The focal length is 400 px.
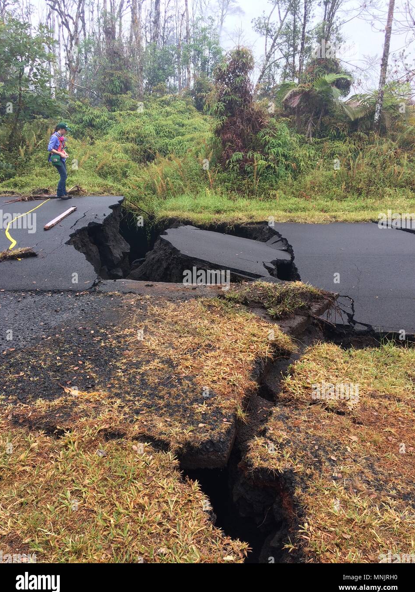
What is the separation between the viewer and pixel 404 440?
309 cm

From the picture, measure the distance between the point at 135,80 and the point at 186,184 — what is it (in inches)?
496

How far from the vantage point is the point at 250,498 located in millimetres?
2766

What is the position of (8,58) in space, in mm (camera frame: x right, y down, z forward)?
(-6103, -7262, 12319)

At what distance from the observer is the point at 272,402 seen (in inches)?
141

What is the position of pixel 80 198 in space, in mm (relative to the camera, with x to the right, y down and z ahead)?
(-3196, -2467, 10143)

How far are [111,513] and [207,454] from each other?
0.73 metres

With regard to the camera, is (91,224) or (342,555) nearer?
(342,555)

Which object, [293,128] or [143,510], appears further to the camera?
[293,128]

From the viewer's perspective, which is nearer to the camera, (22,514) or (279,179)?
(22,514)

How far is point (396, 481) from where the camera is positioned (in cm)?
266

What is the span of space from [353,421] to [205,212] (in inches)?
267

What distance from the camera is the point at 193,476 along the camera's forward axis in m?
2.77

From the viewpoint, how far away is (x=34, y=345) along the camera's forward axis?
12.7ft

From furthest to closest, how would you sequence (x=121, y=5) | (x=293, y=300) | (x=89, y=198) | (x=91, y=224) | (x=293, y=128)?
(x=121, y=5) > (x=293, y=128) > (x=89, y=198) > (x=91, y=224) > (x=293, y=300)

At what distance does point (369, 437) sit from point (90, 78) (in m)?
23.8

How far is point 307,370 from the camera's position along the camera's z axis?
12.9ft

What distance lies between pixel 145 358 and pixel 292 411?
53.7 inches

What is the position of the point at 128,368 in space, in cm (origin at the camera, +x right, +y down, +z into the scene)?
(-70, 63, 351)

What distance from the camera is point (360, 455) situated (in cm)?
287

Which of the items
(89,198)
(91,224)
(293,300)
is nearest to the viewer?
(293,300)

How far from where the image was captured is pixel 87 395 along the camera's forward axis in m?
3.15

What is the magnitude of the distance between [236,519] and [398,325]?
10.5ft
